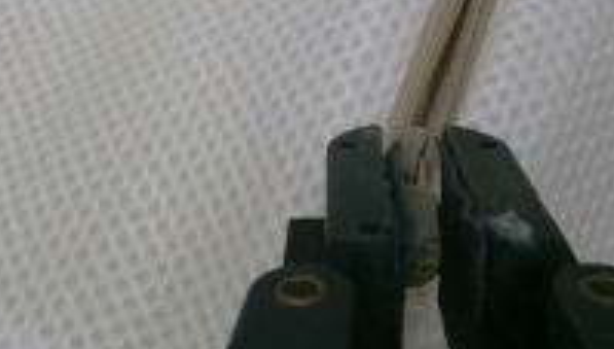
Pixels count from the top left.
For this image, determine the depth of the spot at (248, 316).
about 6.9 cm
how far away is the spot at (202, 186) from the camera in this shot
about 14.0 cm
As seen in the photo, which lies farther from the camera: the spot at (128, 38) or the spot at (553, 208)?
the spot at (128, 38)
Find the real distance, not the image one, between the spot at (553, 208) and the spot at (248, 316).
about 8.3 cm
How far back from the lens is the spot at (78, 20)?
about 15.4 cm
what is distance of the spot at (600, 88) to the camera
about 13.6 cm
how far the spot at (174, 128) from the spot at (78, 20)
about 3.6 cm
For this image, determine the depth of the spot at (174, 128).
about 14.3 cm
